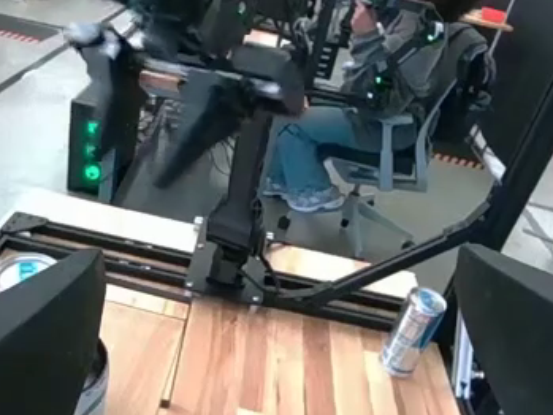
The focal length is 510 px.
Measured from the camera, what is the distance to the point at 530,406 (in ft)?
0.289

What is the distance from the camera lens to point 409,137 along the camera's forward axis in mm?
2252

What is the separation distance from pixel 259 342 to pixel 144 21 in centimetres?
56.9

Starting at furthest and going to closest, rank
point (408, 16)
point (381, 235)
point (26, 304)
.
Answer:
1. point (381, 235)
2. point (408, 16)
3. point (26, 304)

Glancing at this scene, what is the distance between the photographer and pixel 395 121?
2.148 metres

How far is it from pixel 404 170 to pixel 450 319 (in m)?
1.576

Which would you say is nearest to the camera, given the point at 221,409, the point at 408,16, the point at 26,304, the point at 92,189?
the point at 26,304

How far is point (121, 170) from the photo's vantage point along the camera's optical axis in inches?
94.51

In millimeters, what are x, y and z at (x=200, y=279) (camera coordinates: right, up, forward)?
(-126, -117, 838)

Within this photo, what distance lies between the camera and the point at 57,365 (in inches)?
3.20

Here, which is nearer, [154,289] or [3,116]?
[154,289]

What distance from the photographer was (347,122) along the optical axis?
2.233 m

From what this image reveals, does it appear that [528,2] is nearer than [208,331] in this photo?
No

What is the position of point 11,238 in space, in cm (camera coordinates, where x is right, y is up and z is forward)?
(-43.7, -5.1, 81.1)

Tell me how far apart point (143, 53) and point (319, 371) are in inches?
22.22

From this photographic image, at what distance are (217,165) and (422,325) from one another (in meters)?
2.169

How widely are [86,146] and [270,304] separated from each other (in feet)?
5.761

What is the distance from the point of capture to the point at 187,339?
0.762 metres

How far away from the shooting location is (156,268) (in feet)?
2.790

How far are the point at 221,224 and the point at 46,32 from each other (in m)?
4.537

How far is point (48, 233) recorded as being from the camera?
0.856 m

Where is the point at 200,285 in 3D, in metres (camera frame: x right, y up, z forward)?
(-0.126, -0.127, 0.834)

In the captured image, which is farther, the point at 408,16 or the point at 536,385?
the point at 408,16
